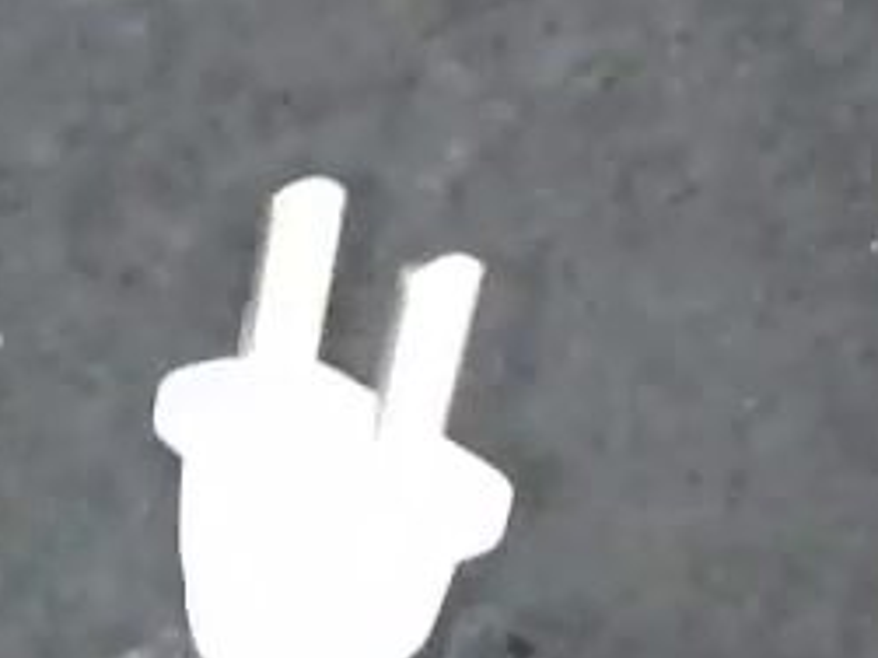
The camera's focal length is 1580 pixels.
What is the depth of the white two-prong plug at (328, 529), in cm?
11.4
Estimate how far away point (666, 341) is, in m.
0.118
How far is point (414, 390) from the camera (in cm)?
11.5
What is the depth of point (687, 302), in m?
0.117
